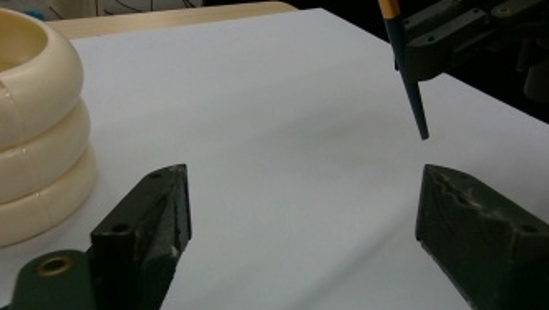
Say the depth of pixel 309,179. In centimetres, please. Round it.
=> 29 centimetres
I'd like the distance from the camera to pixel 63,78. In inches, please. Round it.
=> 7 inches
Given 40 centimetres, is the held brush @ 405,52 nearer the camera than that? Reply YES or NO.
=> YES
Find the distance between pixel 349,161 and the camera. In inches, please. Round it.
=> 13 inches
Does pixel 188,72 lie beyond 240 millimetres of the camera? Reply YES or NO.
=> YES
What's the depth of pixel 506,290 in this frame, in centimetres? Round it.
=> 7 centimetres
